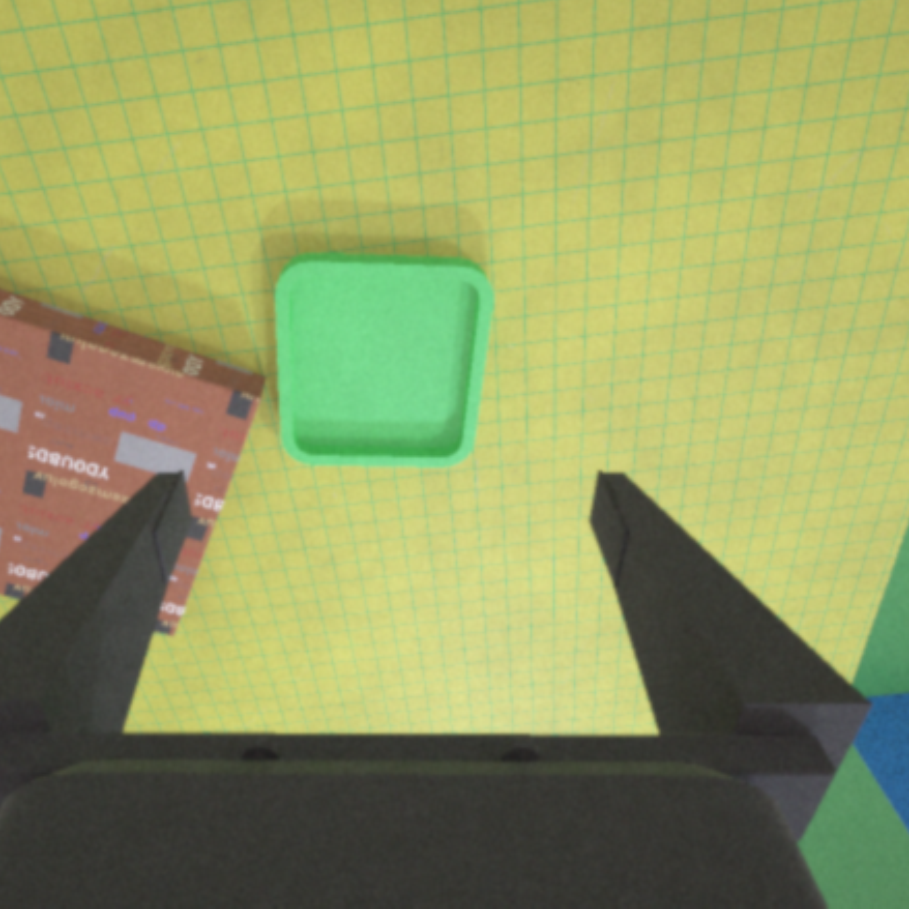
alignment move for the surface at x=402, y=266 (centimeters)? Tell me briefly.
Approximately 0.5 cm to the right and 1.1 cm up.
Sideways and up-down adjustment to point the claw at the surface at x=854, y=106 (centimeters)? Answer in a sentence.
I'd say 16.8 cm to the right and 6.6 cm up.
What forward distance along the approach axis separates the fingertips from the tray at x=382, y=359 (centimeters)? Tell me briefly.
Approx. 14.0 cm.
